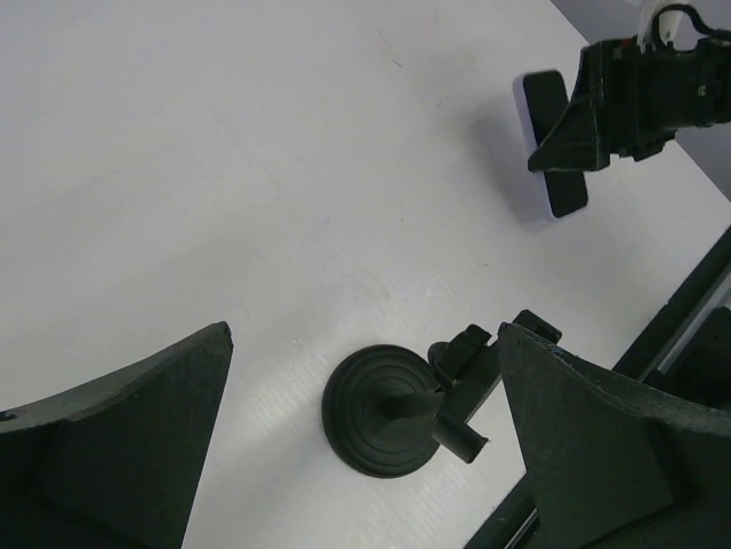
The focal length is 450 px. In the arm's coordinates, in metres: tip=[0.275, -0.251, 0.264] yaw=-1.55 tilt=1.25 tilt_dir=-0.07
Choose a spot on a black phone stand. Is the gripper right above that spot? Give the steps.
Black phone stand: pixel (383, 414)
Spot straight below the gripper: (288, 400)
Error right in the image ≈ 0.080 m
Error up in the image ≈ -0.011 m
Image right, in the arm's axes = (cos(yaw), sin(yaw)) = (cos(-1.55), sin(-1.55)) = (0.021, -1.000)
Image up, in the arm's axes = (-sin(yaw), cos(yaw)) = (1.000, 0.021)
Move = error right × image right + error up × image up = 0.080 × (0.021, -1.000) + (-0.011) × (1.000, 0.021) = (-0.009, -0.080) m
New position = tip + move = (0.275, -0.251) + (-0.009, -0.080) = (0.266, -0.331) m
Distance to move = √((-0.009)² + (-0.080)²) = 0.081 m
Lined up (within 0.02 m)? 0.081 ≥ 0.02, so no
